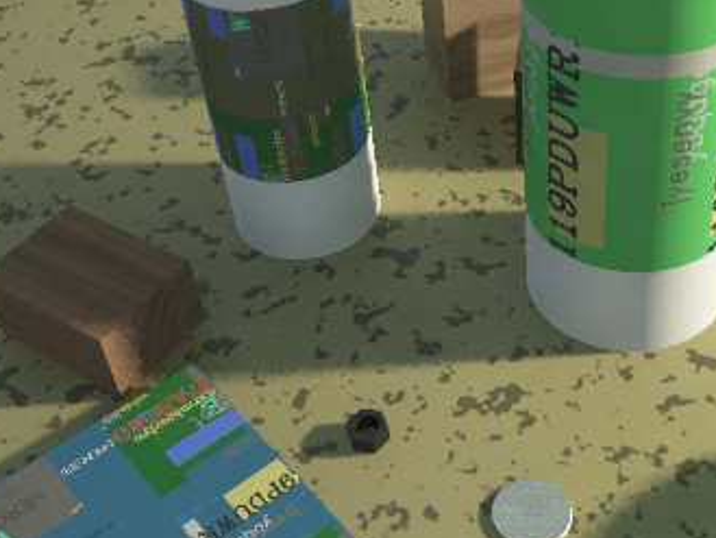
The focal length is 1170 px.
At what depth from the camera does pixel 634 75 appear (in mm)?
328

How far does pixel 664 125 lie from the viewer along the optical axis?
340 millimetres

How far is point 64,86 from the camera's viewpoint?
569mm

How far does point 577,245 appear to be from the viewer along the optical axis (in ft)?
1.266

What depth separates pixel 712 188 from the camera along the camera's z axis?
0.364 m
